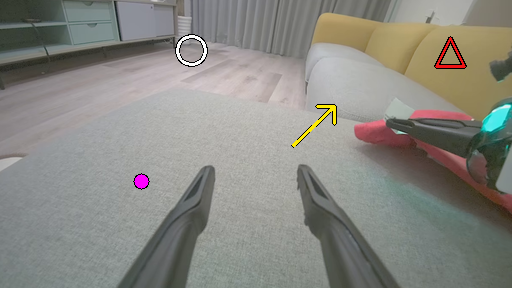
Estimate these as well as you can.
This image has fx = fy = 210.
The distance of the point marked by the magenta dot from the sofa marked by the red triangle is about 1434mm.
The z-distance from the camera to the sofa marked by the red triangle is 1009mm.
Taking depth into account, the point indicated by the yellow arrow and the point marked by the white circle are 2655mm apart.
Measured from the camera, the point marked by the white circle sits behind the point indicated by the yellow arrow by 2136mm.
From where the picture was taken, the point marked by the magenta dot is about 213mm away.
